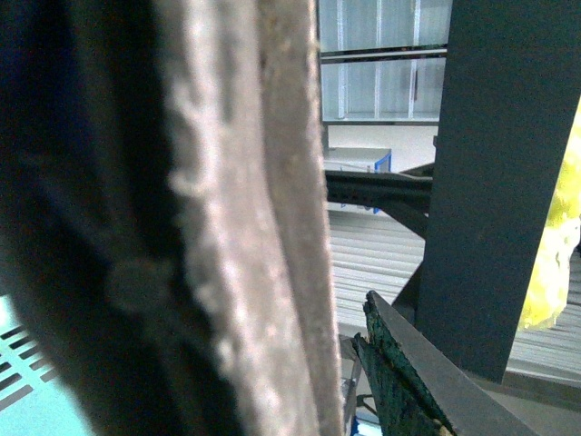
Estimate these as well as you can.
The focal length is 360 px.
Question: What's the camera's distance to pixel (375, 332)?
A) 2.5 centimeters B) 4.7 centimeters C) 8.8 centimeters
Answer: C) 8.8 centimeters

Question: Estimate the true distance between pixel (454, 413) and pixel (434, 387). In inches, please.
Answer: 0.2 inches

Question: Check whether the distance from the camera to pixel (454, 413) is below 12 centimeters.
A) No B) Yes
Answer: B) Yes

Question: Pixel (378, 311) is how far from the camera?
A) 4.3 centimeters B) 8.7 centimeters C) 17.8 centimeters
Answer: B) 8.7 centimeters

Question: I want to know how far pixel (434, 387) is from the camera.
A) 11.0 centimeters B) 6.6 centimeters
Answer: B) 6.6 centimeters

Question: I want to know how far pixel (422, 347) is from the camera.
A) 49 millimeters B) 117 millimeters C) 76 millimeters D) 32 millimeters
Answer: C) 76 millimeters

